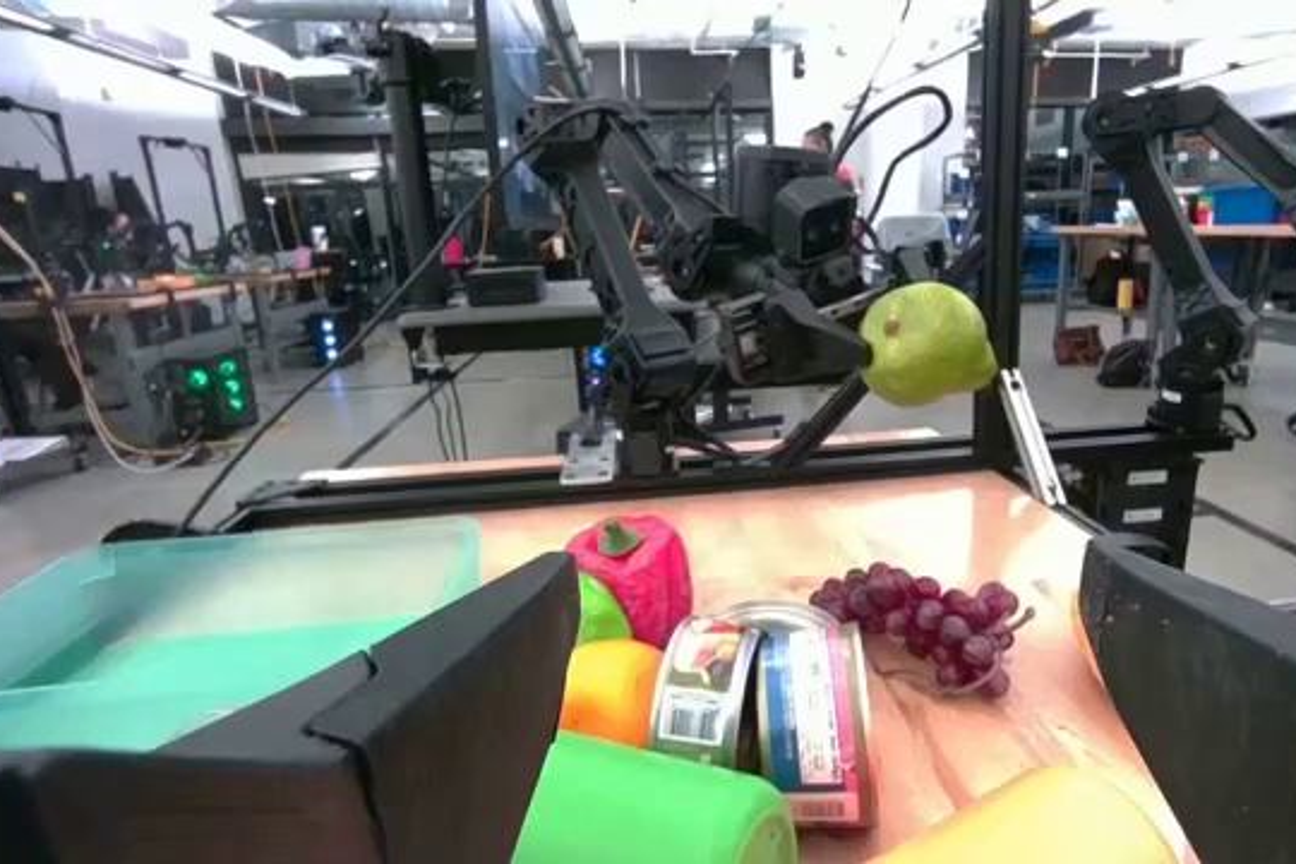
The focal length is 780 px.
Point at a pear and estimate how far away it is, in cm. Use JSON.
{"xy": [927, 344], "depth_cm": 45.2}
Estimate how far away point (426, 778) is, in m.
0.068
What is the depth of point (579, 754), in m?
0.281
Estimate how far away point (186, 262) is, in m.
4.694
